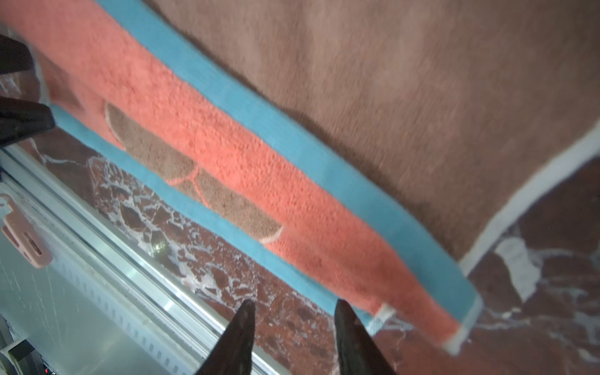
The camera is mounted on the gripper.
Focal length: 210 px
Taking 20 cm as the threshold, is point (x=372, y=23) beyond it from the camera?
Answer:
No.
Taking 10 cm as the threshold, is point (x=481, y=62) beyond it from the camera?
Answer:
No.
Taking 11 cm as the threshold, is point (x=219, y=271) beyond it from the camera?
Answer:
Yes.
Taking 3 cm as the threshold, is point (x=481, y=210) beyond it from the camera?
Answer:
Yes.
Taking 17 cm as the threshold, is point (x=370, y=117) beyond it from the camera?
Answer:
No.
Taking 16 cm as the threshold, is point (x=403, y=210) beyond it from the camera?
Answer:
No.
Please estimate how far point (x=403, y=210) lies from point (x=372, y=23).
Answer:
Approximately 6.3 cm.
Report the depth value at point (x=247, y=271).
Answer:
Approximately 13.7 cm.
